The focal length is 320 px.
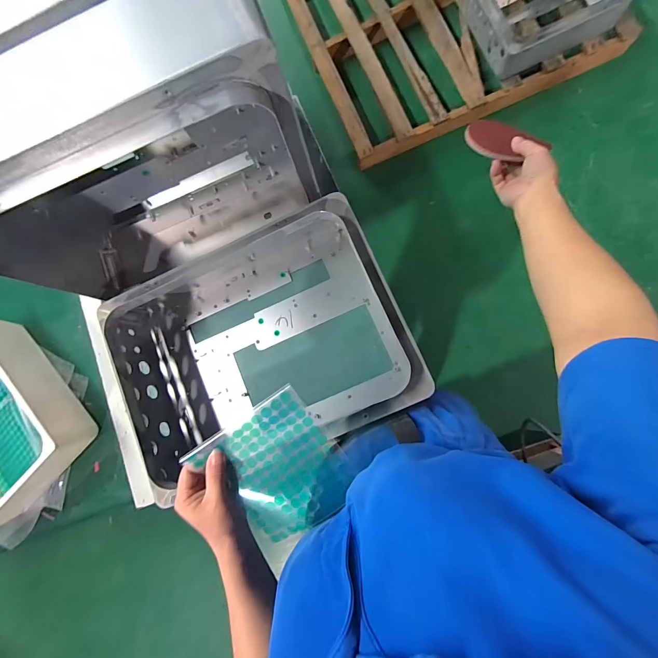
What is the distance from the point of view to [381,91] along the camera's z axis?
4.310ft

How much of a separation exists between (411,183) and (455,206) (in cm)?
21.4

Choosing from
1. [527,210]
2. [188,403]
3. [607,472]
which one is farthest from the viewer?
[188,403]

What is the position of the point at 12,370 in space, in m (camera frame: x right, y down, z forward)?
(-0.543, 0.071, 0.549)

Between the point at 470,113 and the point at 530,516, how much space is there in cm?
146.5

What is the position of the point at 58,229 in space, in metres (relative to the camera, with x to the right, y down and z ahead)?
(-0.443, -0.163, 0.525)

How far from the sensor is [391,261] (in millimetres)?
1347

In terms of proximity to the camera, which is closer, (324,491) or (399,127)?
(324,491)

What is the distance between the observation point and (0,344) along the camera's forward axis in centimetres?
57.5

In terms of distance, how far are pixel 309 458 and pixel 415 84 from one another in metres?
1.52

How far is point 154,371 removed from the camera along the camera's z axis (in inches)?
24.01

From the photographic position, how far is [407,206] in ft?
4.37

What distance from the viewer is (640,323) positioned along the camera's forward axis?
269 millimetres

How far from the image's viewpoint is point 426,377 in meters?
0.46

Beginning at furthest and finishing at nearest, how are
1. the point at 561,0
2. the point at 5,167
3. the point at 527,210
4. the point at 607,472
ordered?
1. the point at 561,0
2. the point at 527,210
3. the point at 5,167
4. the point at 607,472

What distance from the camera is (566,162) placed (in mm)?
1201

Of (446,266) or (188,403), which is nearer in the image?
(188,403)

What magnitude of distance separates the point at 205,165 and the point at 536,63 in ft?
4.54

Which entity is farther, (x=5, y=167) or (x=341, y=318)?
(x=341, y=318)

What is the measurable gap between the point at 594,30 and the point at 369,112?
822 mm

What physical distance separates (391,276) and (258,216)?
31.87 inches

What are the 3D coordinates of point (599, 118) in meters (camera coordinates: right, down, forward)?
(0.952, -0.742, 1.128)

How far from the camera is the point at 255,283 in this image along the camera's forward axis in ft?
2.03
